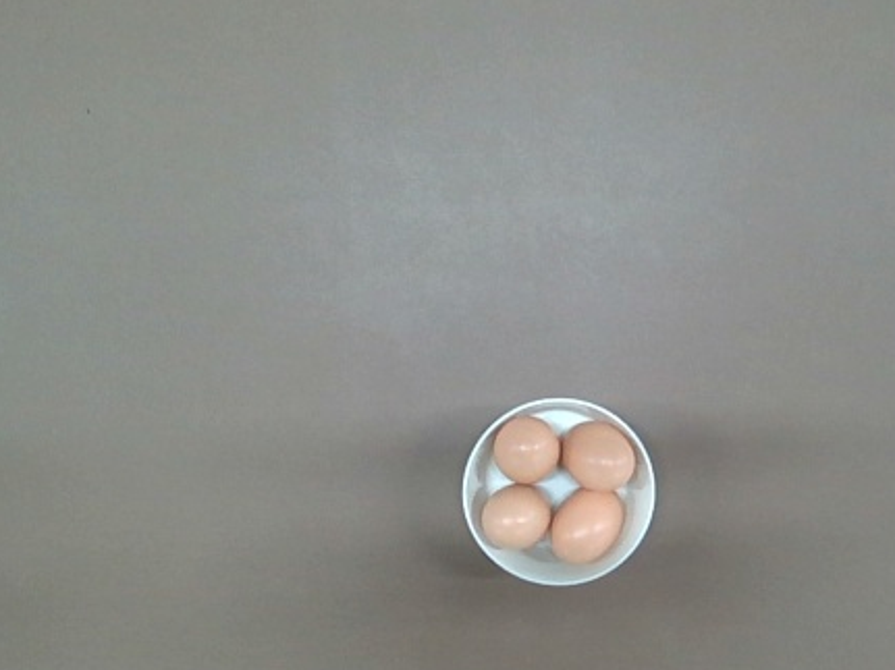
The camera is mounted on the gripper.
The topmost egg at (526,449) — how wide is it in reality?
A. 4.0 cm
B. 6.0 cm
C. 2.6 cm
A. 4.0 cm
How far from the camera would you say the white bowl is?
A. 24.7 cm
B. 52.0 cm
C. 11.7 cm
D. 109.6 cm
B. 52.0 cm
will need to grip the white bowl, how wide is it
A. 12.1 cm
B. 18.8 cm
A. 12.1 cm
